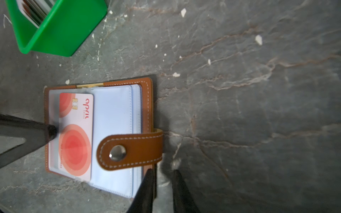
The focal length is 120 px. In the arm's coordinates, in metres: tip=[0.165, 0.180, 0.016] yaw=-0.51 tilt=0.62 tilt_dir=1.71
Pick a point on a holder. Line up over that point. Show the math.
Holder: at (147, 110)
Going straight down, the gripper lands at: (166, 169)
Offset right in the picture ~ -0.014 m
Offset up in the picture ~ 0.047 m
Picture right, in the arm's axes = (cos(yaw), sin(yaw)) = (cos(-0.51), sin(-0.51)) = (0.873, -0.488)
Picture up, in the arm's axes = (-sin(yaw), cos(yaw)) = (0.488, 0.873)
Move = offset right * picture right + offset up * picture up = -0.014 * (0.873, -0.488) + 0.047 * (0.488, 0.873) = (0.011, 0.048) m
Goal = tip + move = (0.165, 0.180) + (0.011, 0.048) = (0.176, 0.228) m
Distance to move = sqrt(0.011**2 + 0.048**2) = 0.049 m
Lined up to begin with (within 0.02 m)? 0.049 >= 0.02, so no
